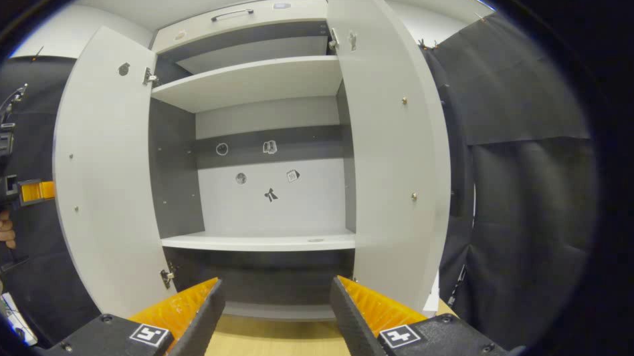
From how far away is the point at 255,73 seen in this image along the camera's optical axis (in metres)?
0.425

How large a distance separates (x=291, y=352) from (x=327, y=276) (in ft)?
1.057

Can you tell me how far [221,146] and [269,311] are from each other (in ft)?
1.951

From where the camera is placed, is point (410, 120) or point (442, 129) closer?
point (442, 129)

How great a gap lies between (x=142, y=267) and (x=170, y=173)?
300 millimetres

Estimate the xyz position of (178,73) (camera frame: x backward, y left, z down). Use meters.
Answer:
(-0.489, 0.397, -0.387)

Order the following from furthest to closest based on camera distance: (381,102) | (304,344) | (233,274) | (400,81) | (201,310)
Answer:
(233,274), (304,344), (381,102), (400,81), (201,310)

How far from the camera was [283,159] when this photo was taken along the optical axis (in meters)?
0.639

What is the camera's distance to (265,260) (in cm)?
66.0

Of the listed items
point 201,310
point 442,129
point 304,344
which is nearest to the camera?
point 201,310

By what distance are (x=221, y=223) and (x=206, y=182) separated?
16.6cm

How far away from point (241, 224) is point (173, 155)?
333mm

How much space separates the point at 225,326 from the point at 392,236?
64.1 cm

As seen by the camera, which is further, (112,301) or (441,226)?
(112,301)

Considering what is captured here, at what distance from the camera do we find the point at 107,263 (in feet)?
0.783

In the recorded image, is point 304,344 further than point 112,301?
Yes

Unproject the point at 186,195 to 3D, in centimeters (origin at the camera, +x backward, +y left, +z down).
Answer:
(-56.5, 39.2, 5.3)

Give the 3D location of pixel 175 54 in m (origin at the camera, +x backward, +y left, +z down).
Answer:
(-0.416, 0.368, -0.424)

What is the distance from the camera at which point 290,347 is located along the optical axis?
418 mm

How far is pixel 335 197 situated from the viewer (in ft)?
2.128

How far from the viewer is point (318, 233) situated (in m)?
0.589

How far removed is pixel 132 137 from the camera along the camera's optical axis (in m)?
0.352

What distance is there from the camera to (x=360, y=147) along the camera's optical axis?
354mm
